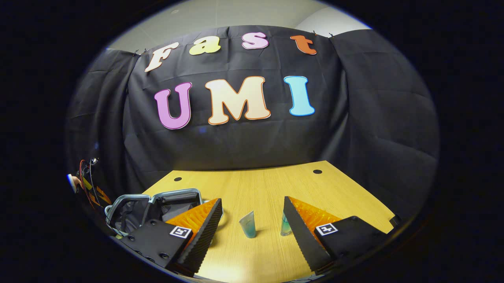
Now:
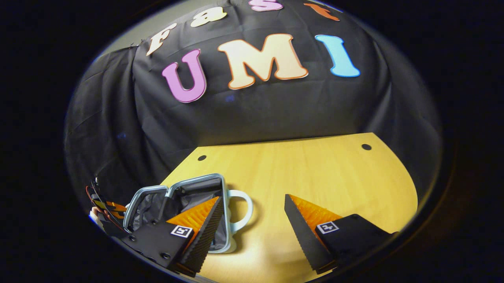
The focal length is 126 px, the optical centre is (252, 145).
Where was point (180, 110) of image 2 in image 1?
[164, 134]
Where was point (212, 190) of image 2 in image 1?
[188, 202]
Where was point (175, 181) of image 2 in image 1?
[156, 192]
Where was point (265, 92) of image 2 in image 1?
[235, 129]
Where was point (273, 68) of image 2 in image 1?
[244, 109]
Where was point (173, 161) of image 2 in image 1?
[149, 180]
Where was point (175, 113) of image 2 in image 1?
[158, 137]
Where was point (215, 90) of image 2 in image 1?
[197, 123]
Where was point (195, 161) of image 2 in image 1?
[172, 181]
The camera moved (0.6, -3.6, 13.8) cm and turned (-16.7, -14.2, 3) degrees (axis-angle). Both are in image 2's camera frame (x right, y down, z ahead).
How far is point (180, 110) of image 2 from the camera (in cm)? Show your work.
In image 1: (164, 134)
Lens distortion: too large to triangulate
Depth ≈ 62.5 cm
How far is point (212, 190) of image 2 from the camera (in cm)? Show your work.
In image 1: (188, 202)
Lens distortion: too large to triangulate
Depth ≈ 40.1 cm
